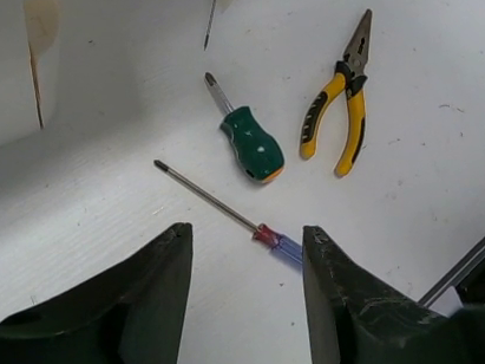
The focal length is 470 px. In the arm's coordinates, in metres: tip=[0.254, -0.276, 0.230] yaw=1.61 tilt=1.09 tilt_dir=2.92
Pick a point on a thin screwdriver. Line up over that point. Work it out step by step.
Thin screwdriver: at (288, 249)
Going straight down, the gripper lands at: (127, 243)
Offset right in the image ≈ 0.127 m
Offset up in the image ≈ -0.004 m
Image right, in the arm's axes = (cos(yaw), sin(yaw)) = (cos(1.61), sin(1.61)) = (-0.039, 0.999)
Image up, in the arm's axes = (-sin(yaw), cos(yaw)) = (-0.999, -0.039)
Move = offset right × image right + offset up × image up = 0.127 × (-0.039, 0.999) + (-0.004) × (-0.999, -0.039) = (-0.001, 0.127) m
Target = tip + move = (0.254, -0.276) + (-0.001, 0.127) = (0.253, -0.149) m
Length of the move = √((-0.001)² + 0.127²) = 0.127 m
Lined up before the move (within 0.02 m)? 0.127 ≥ 0.02, so no
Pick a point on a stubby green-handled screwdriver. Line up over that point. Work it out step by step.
Stubby green-handled screwdriver: at (260, 155)
Going straight down, the gripper lands at: (127, 243)
Offset right in the image ≈ 0.092 m
Offset up in the image ≈ 0.068 m
Image right, in the arm's axes = (cos(yaw), sin(yaw)) = (cos(1.61), sin(1.61)) = (-0.039, 0.999)
Image up, in the arm's axes = (-sin(yaw), cos(yaw)) = (-0.999, -0.039)
Move = offset right × image right + offset up × image up = 0.092 × (-0.039, 0.999) + 0.068 × (-0.999, -0.039) = (-0.072, 0.089) m
Target = tip + move = (0.254, -0.276) + (-0.072, 0.089) = (0.182, -0.187) m
Length of the move = √((-0.072)² + 0.089²) = 0.114 m
Lined up before the move (within 0.02 m)? 0.114 ≥ 0.02, so no
